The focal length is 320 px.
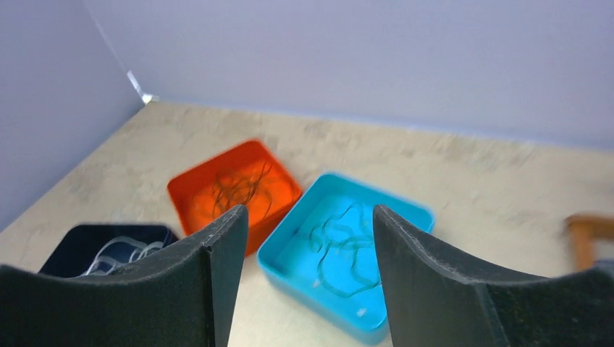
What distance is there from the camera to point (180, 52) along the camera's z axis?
71.5cm

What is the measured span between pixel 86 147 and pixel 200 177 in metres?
0.414

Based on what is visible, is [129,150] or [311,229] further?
[129,150]

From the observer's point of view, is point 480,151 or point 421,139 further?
point 421,139

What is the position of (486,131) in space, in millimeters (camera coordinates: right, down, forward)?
(323, -87, 580)

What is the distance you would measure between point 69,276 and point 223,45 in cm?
50.6

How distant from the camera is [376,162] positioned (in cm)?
57.8

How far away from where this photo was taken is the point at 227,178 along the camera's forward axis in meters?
0.601

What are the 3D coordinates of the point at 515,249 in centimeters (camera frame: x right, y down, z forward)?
(27.9, 9.8, 42.9)

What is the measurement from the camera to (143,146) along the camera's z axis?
721 mm

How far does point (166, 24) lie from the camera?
0.671m

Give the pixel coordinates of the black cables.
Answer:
(340, 246)

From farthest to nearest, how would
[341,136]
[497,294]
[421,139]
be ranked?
[341,136]
[421,139]
[497,294]

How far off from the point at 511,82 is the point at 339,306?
44.1 cm

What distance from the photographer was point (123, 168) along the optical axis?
0.677 meters

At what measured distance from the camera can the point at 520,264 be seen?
41.4cm

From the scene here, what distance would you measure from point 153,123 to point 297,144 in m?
0.401

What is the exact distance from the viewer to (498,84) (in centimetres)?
51.3
